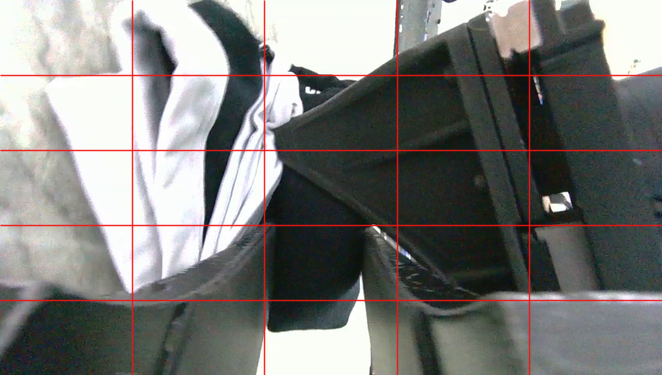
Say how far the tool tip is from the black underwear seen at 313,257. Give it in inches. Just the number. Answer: 0.9
